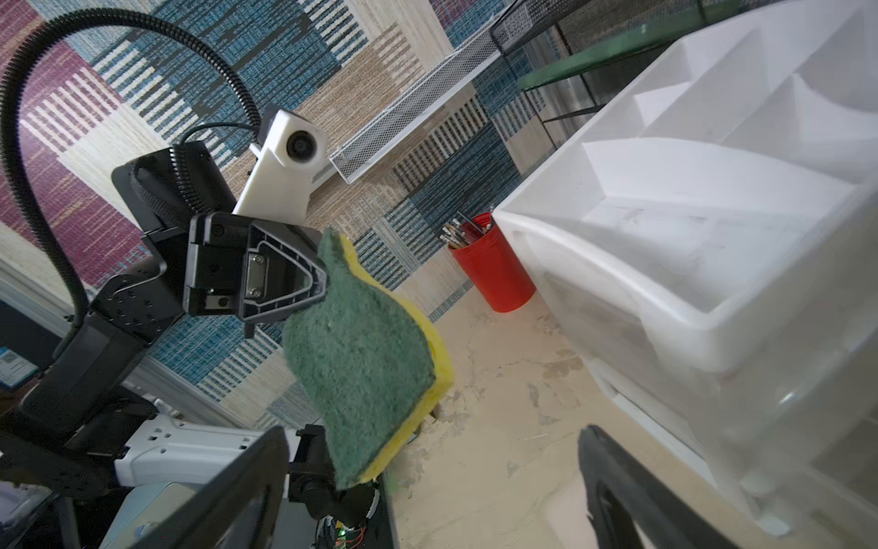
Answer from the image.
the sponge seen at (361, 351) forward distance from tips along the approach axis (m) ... 0.059
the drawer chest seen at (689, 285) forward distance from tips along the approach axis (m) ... 0.101
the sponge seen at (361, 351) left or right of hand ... left
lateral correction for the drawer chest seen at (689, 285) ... right
